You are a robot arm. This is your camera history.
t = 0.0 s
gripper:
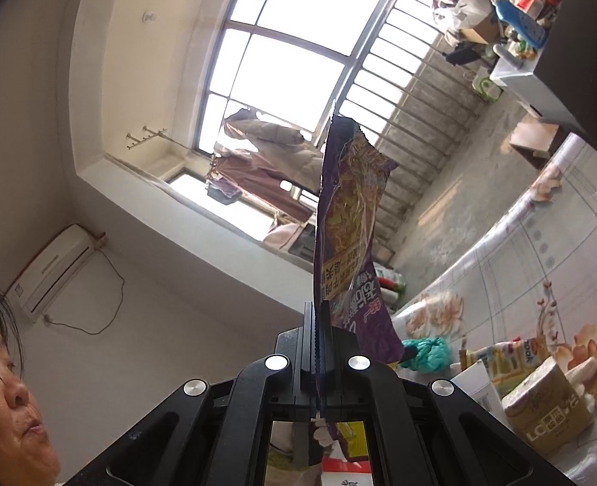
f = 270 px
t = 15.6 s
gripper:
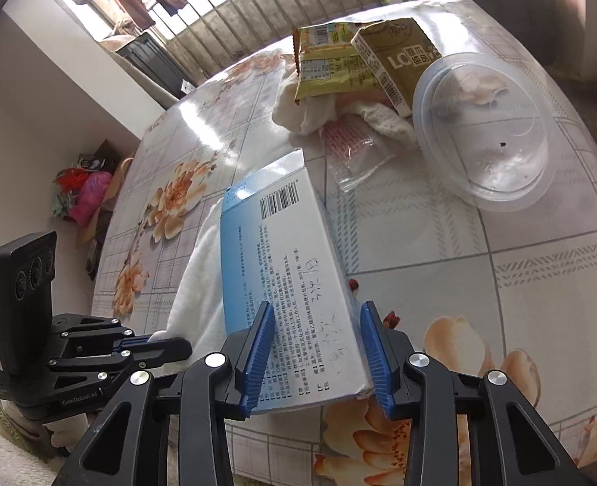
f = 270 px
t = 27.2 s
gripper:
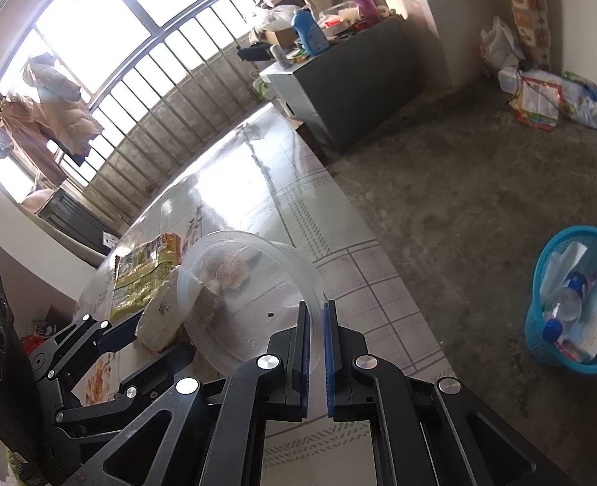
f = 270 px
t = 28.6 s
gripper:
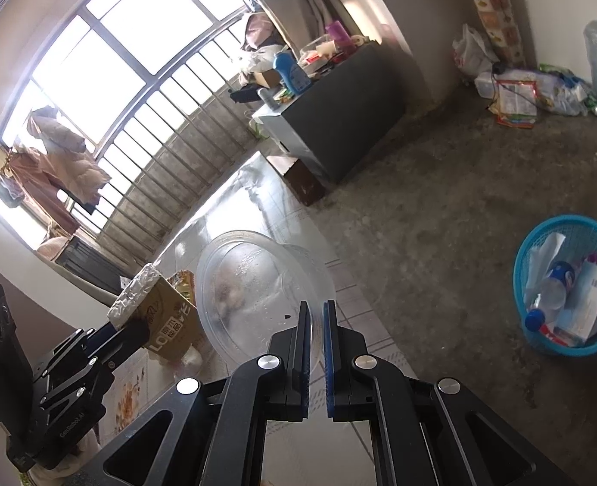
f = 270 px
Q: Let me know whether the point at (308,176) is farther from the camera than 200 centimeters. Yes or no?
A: No.
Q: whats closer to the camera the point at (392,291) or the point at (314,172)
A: The point at (392,291).
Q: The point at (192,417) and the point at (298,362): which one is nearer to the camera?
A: The point at (192,417).
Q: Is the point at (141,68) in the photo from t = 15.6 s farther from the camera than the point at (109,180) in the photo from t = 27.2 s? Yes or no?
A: No.
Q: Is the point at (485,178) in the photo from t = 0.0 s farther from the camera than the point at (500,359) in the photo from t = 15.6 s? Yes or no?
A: Yes.
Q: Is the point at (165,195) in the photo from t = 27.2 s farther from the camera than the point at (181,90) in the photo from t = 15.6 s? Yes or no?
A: No.
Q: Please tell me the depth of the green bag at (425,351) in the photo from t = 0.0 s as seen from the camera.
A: 35 centimeters.
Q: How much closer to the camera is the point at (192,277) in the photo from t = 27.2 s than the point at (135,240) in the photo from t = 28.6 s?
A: 218 centimeters.
